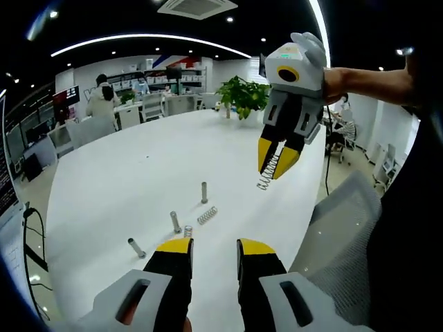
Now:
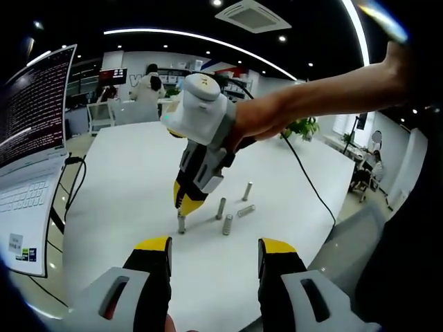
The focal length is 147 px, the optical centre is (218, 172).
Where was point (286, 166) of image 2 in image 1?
[250, 148]
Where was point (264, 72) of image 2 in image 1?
[217, 56]
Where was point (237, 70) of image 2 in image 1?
[189, 60]
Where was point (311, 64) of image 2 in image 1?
[263, 39]
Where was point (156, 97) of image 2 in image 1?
[111, 107]
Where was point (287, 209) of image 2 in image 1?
[256, 200]
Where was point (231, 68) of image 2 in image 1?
[183, 60]
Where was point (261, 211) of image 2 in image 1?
[225, 211]
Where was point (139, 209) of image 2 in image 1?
[101, 240]
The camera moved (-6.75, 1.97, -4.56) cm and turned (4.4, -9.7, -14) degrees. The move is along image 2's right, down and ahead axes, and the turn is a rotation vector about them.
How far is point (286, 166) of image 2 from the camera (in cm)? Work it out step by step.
Match in image 1: (250, 148)
Lens distortion: too large to triangulate
Depth by eye ~ 65.1 cm
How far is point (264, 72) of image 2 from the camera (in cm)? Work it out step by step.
Match in image 1: (217, 56)
Lens distortion: too large to triangulate
Depth by eye ~ 583.4 cm
